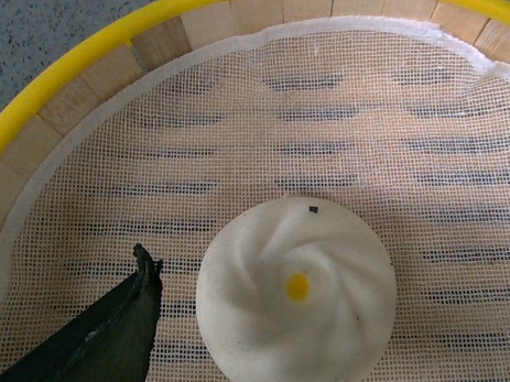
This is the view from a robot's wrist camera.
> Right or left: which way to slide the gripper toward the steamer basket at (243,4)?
Left.
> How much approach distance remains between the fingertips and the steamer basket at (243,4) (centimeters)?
7.4cm.
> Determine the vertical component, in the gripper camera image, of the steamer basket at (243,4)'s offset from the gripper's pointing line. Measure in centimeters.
5.0cm up.
